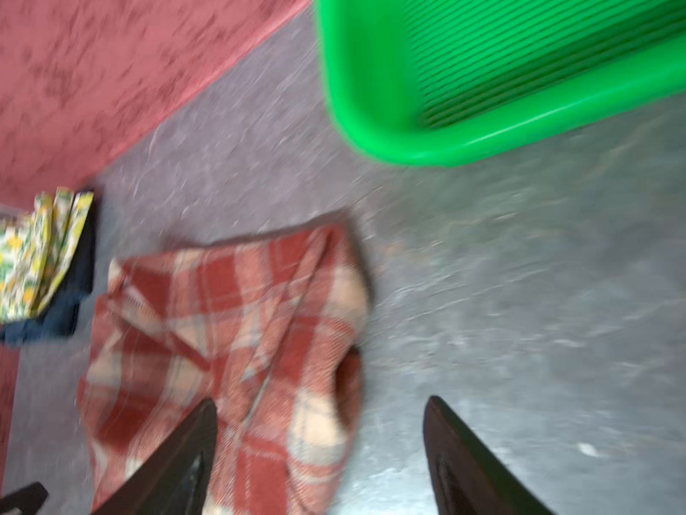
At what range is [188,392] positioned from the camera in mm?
282

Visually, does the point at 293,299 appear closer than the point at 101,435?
Yes

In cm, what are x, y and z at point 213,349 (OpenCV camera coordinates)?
(-13.2, 8.7, 28.3)

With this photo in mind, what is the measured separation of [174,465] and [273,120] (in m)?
0.33

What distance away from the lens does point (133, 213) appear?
42.1 centimetres

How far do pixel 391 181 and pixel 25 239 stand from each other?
64.5cm

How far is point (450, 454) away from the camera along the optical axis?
7.5cm

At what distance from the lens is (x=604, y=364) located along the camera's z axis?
0.605 ft

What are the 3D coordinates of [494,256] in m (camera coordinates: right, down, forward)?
(0.105, -0.001, 0.215)

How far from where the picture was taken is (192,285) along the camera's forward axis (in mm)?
296

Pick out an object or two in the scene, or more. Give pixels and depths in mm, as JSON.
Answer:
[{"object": "cloth", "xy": [230, 321], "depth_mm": 283}, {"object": "lemon-print skirt", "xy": [30, 254], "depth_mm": 423}, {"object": "navy denim skirt", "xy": [61, 316], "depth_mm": 416}, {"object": "green perforated basket", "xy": [399, 147], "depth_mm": 151}]

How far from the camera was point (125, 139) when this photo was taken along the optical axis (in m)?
0.47

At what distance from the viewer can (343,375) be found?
226mm

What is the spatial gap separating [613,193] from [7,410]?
37.50 inches

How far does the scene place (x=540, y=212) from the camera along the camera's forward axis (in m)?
0.21

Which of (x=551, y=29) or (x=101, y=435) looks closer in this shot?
(x=551, y=29)

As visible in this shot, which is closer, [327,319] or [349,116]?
[349,116]

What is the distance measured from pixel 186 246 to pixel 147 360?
0.439 ft
